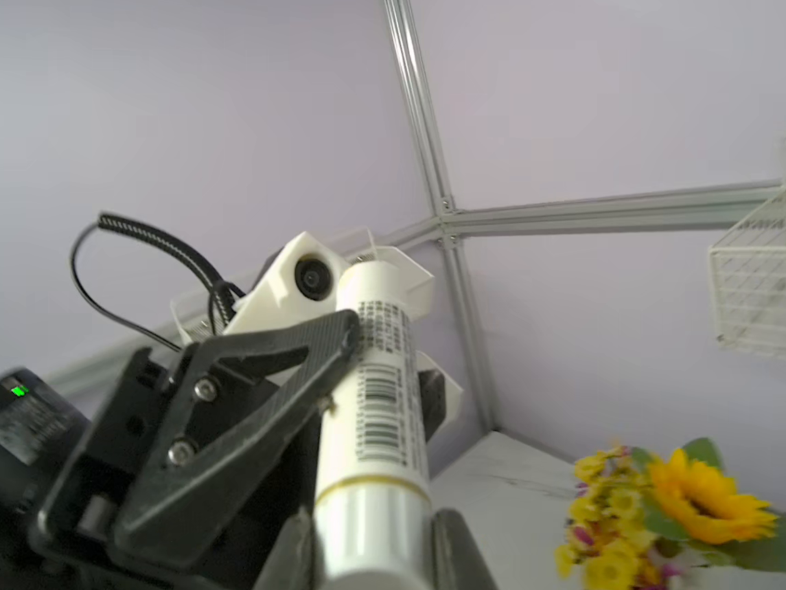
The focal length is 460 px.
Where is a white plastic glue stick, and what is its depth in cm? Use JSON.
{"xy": [371, 498], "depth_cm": 8.6}
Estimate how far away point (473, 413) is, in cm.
93.0
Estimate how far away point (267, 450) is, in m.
0.117
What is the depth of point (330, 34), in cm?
73.9
